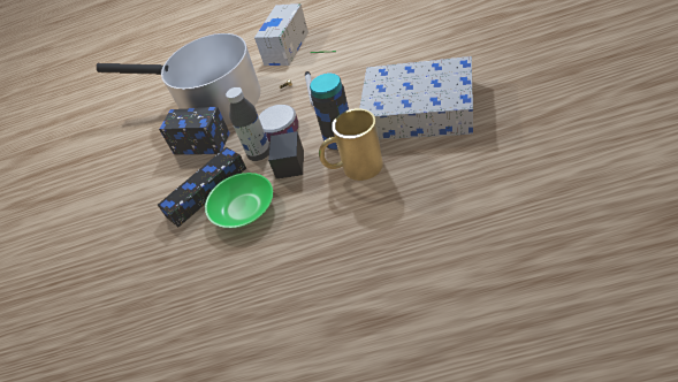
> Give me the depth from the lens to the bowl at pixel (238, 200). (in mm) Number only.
957
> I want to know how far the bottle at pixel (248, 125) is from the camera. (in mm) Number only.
961
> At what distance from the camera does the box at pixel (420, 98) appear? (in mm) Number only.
964
